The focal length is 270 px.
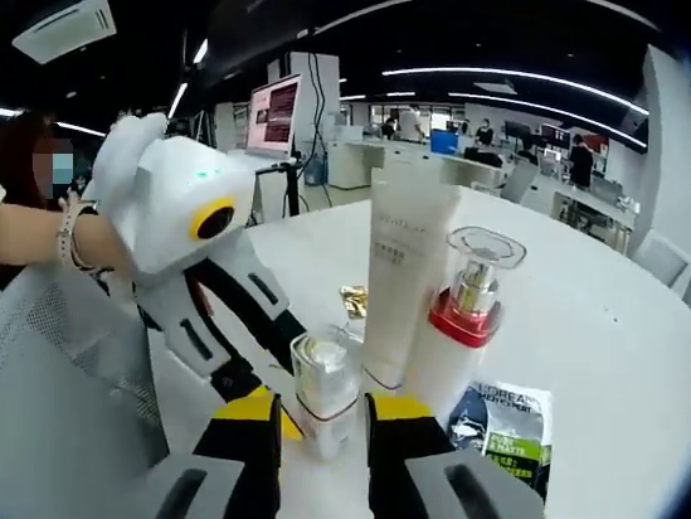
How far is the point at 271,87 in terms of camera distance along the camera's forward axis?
0.67 meters

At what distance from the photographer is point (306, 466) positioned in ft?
0.50

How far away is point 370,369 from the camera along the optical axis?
0.643ft

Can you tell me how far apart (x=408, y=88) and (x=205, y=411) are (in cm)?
574.2

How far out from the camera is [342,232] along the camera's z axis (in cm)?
54.7

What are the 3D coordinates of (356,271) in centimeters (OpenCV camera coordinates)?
(1.7, 1.8, 40.9)

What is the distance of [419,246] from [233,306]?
12.3 centimetres

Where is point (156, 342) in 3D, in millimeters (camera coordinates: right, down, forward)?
(-231, 99, 255)

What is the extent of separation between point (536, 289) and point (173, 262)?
487mm

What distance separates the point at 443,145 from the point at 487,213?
84.05 inches

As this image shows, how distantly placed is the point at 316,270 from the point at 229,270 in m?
0.26

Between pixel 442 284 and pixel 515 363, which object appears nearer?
pixel 442 284

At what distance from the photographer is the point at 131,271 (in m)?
0.11

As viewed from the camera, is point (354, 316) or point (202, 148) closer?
point (202, 148)

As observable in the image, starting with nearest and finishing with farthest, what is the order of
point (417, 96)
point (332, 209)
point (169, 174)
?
1. point (169, 174)
2. point (332, 209)
3. point (417, 96)

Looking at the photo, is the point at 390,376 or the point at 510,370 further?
the point at 510,370

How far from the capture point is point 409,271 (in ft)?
0.48

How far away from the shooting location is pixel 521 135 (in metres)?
3.61

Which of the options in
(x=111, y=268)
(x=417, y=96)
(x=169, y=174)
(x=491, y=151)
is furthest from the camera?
(x=417, y=96)

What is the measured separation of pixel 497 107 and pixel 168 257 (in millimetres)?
5734

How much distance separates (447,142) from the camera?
8.054 feet

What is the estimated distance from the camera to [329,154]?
3506 millimetres

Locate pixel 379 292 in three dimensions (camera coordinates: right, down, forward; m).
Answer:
(0.022, 0.021, 0.168)
